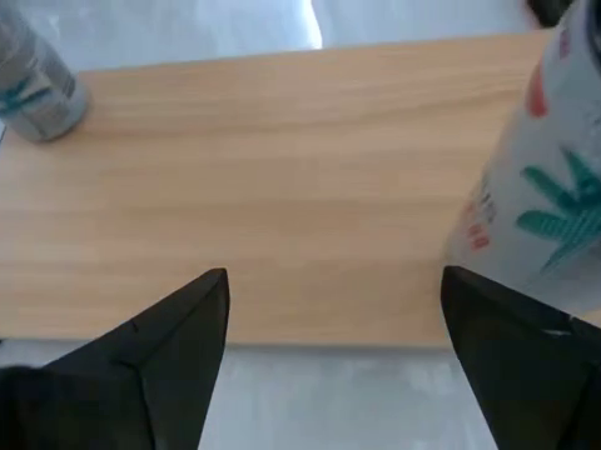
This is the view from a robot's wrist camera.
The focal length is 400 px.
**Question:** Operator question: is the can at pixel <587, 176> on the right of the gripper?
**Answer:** yes

